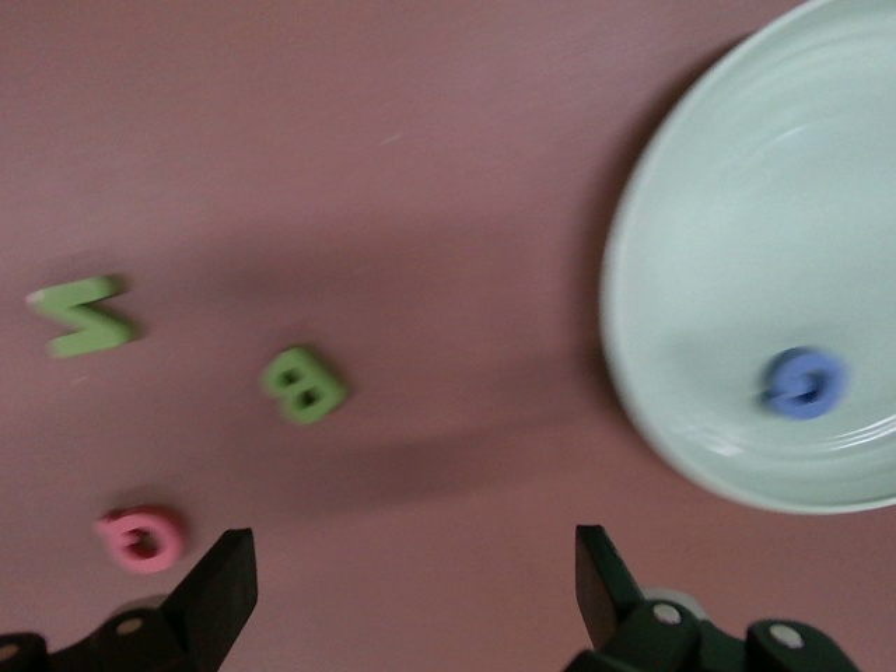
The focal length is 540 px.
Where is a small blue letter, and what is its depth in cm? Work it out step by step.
Position in the image: (804, 381)
Opposite edges: (763, 377), (845, 390)
Span in the image = sqrt((845 - 763)^2 + (390 - 377)^2) = 83 px
Actual span: about 3.3 cm
Depth = focal length * actual span / span in the image = 540 * 3.3 / 83 = 21.5 cm
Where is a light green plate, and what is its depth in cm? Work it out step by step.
Position in the image: (755, 254)
Opposite edges: (748, 39), (748, 504)
Span in the image = 504 - 39 = 465 px
Actual span: about 17.5 cm
Depth = focal length * actual span / span in the image = 540 * 17.5 / 465 = 20.3 cm
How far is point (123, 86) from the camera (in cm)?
20.1
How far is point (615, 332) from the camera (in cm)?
19.9
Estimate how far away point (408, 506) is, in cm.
25.4
